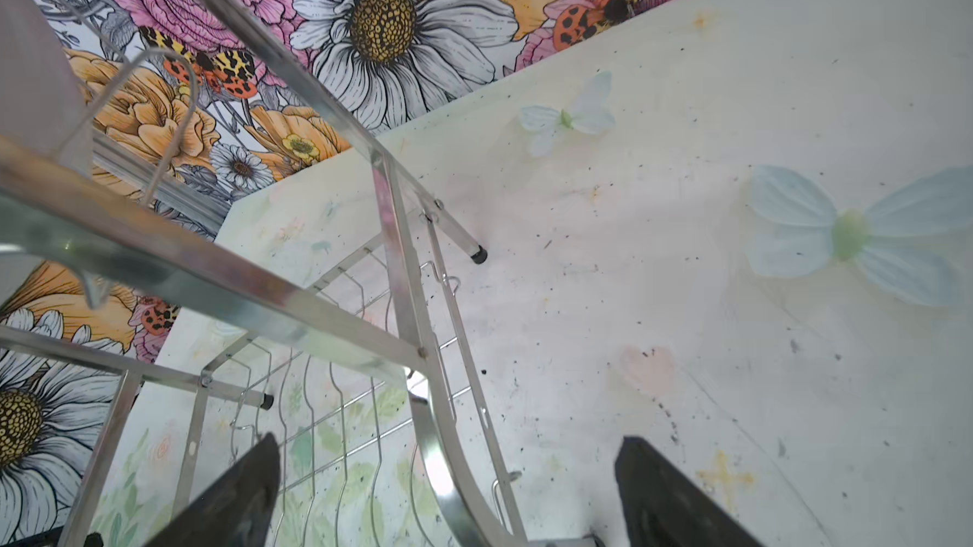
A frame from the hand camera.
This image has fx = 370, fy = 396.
Query: Would the gripper have to move left or right to meet the rack located at (79,226)?
Result: Left.
Query: Which direction, up or down in its own view, must the hand go to point right at the rack located at (79,226)?
Result: Up.
Query: How far must the jaws travel forward to reach the level of the rack located at (79,226)?
Result: 10 mm.
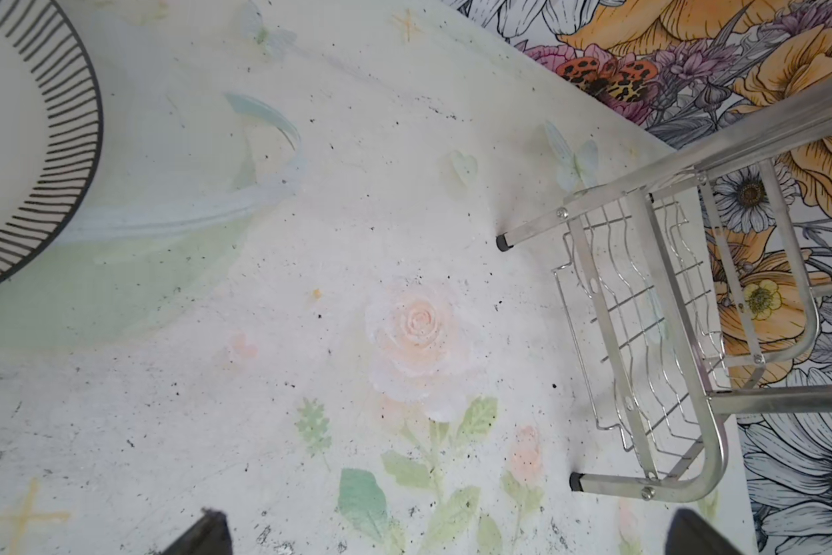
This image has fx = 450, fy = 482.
Query: Would the gripper have to move left or right to meet the yellow cross located at (25,516)?
Result: Left.
Query: How far must the jaws travel forward to reach the level of the dish rack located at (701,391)?
Result: 188 mm.
